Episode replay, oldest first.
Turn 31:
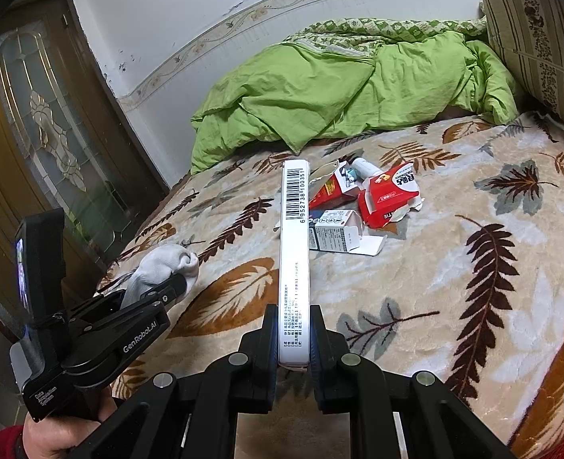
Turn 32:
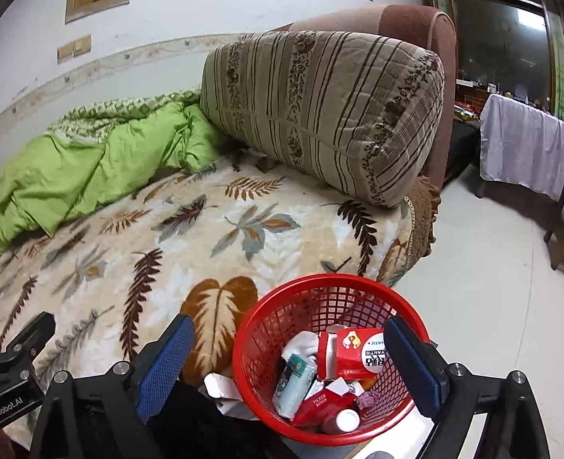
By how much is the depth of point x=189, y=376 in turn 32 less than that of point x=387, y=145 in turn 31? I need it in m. 0.234 meters
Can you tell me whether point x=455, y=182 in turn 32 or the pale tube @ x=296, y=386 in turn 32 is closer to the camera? the pale tube @ x=296, y=386 in turn 32
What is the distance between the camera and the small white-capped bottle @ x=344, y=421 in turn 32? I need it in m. 0.214 meters
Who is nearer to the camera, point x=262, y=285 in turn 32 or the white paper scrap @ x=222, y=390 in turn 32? the white paper scrap @ x=222, y=390 in turn 32
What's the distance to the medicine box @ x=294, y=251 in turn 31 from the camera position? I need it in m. 0.114 meters
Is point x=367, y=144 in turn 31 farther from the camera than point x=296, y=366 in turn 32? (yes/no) yes
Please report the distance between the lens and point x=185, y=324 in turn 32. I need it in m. 0.104 meters
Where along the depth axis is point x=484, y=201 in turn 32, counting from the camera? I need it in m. 1.283 meters
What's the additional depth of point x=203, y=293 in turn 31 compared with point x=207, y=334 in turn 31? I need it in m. 0.064 meters
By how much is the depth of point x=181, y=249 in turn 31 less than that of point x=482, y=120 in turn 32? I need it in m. 0.874 meters
